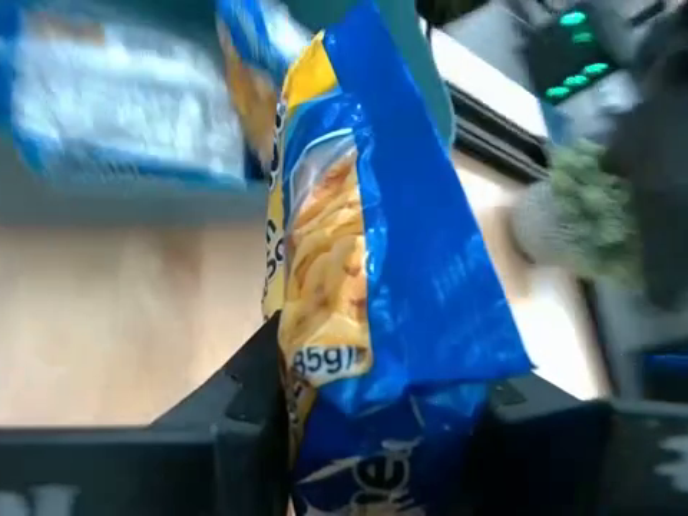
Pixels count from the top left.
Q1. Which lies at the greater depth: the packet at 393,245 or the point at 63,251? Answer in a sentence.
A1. Measured from the camera, the farther of the packet at 393,245 and the point at 63,251 is the point at 63,251.

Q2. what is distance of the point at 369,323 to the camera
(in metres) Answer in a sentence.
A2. In camera coordinates, the point at 369,323 has a depth of 0.064m.

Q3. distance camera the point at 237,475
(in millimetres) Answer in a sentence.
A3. The camera is separated from the point at 237,475 by 45mm.

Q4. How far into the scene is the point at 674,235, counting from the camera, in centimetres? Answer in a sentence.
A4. The point at 674,235 appears at a camera distance of 15.8cm.

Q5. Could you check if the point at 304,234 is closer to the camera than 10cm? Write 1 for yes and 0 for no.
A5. 1

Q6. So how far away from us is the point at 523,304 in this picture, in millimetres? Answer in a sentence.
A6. The depth of the point at 523,304 is 506mm.

